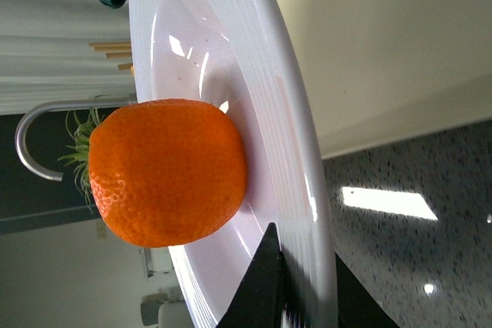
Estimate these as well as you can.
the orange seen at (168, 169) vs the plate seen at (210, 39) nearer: The orange.
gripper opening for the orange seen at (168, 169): 6.5 cm.
